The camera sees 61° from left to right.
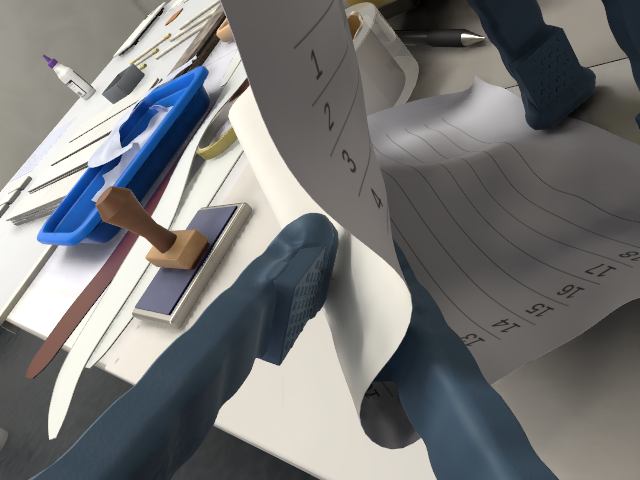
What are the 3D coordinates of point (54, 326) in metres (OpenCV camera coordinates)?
(-0.282, 0.092, 0.583)

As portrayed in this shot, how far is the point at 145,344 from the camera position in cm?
41.2

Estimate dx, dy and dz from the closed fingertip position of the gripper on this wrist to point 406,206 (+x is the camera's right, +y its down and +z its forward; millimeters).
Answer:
(32, -21, 56)

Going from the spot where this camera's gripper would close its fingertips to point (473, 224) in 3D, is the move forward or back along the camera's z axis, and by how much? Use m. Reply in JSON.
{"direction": "forward", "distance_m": 0.047}

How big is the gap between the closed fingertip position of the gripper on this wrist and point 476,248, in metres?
0.07

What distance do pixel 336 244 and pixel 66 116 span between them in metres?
2.00

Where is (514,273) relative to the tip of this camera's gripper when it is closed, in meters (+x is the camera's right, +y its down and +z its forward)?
(0.064, 0.005, 0.019)

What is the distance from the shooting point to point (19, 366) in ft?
10.15

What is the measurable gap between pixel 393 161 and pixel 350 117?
14.1 cm

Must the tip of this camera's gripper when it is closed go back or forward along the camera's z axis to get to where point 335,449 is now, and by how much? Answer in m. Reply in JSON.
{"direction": "forward", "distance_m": 0.055}

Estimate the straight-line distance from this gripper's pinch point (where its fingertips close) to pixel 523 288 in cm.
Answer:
6.5

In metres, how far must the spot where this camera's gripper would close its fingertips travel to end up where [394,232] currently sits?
0.05

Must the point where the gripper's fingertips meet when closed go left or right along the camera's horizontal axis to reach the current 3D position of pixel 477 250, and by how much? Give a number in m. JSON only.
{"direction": "right", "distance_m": 0.056}

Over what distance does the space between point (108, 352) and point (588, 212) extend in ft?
1.25

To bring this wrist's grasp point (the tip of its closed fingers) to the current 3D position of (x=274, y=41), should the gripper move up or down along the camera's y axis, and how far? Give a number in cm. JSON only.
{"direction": "up", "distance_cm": 4.3}

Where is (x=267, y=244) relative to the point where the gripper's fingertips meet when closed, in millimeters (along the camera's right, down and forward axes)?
(-41, -4, 204)

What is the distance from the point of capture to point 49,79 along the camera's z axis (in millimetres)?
4022

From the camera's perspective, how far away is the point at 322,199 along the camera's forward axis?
0.11 m

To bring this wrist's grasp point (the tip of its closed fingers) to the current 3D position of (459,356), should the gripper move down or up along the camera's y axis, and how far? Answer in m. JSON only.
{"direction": "down", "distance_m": 0.019}

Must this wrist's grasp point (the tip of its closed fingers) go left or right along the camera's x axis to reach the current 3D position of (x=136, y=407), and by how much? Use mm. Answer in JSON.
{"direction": "left", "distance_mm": 36}
